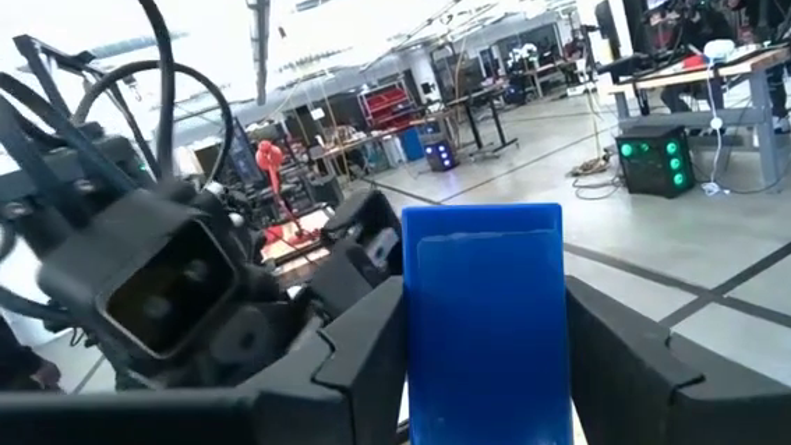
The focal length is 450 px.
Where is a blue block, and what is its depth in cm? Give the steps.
Pixel: (484, 325)
Edge pixels: (409, 342), (566, 336)
Span in pixels = sqrt((566 - 409)**2 + (342 - 336)**2) = 157 px
Actual span ~ 3.3 cm
Depth = focal length * actual span / span in pixels = 450 * 3.3 / 157 = 9.5 cm
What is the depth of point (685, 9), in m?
3.463
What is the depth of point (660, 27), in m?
3.647
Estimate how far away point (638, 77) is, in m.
3.600
